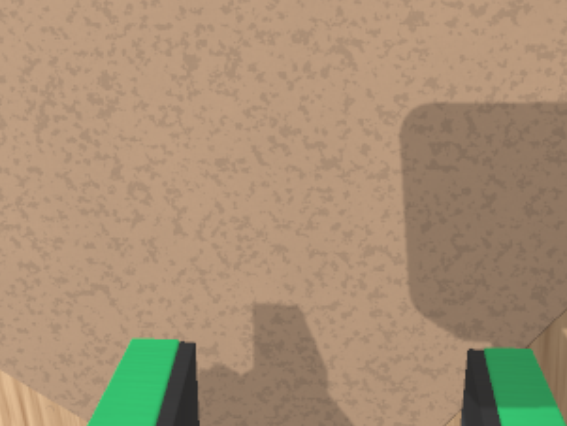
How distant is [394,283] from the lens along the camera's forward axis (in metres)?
0.179

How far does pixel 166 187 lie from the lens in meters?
0.174

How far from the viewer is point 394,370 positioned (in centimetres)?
19.0

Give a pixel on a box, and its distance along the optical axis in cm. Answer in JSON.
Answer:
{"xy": [358, 44], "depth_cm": 15.5}

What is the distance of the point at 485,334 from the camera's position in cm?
18.3
